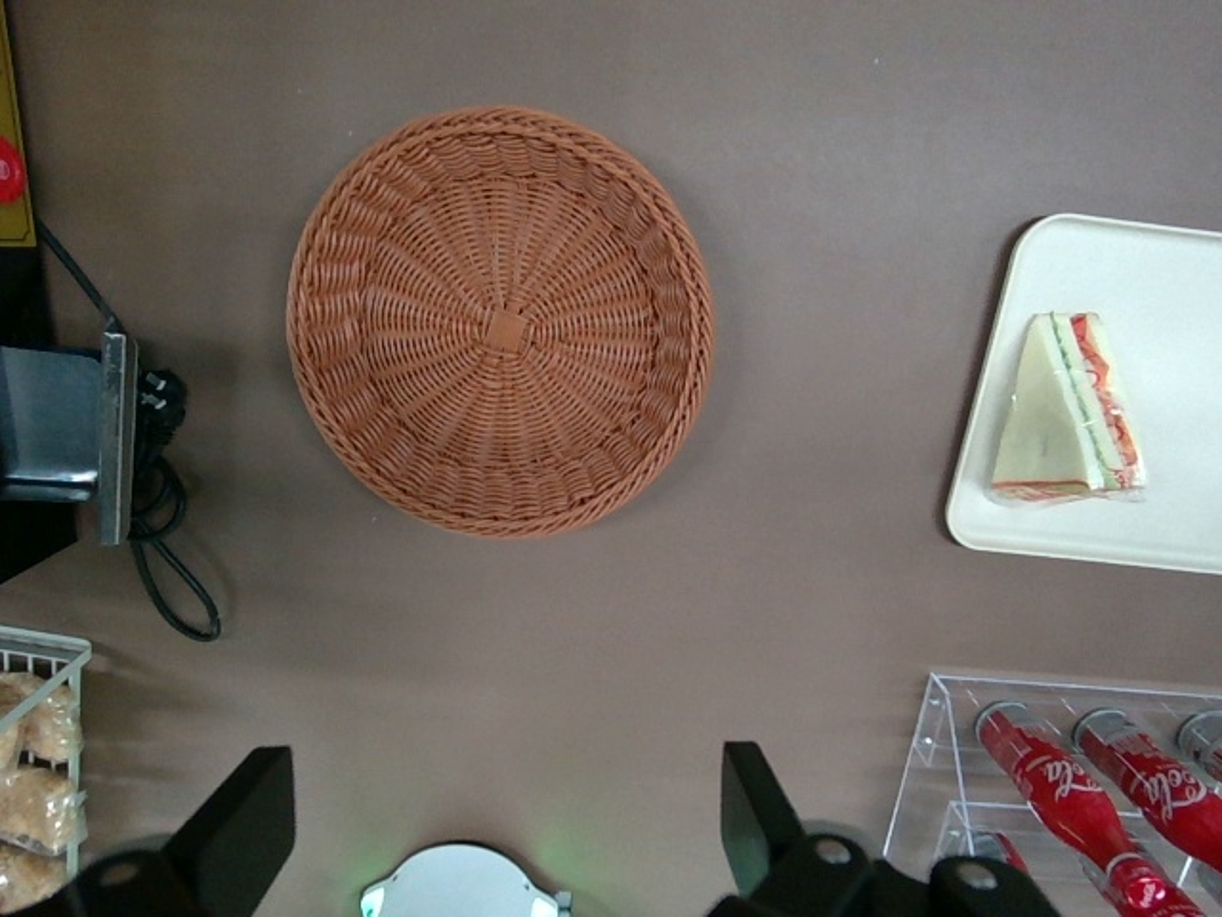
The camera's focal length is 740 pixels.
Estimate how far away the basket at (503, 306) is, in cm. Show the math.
Physical size ≈ 28.9 cm
Edge pixels: (501, 109), (501, 535)
Apparent size = 535 - 109 = 426 px
Distance = focal length · physical size / apparent size = 740 · 28.9 / 426 = 50.2 cm
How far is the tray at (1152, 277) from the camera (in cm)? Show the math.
Physical size ≈ 27.0 cm
Edge pixels: (1082, 558), (1116, 219)
Apparent size = √((1116 - 1082)² + (558 - 219)²) = 341 px
Distance = focal length · physical size / apparent size = 740 · 27.0 / 341 = 58.6 cm
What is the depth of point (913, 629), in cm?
64.0
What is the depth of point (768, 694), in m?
0.656
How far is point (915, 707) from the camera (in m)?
0.662
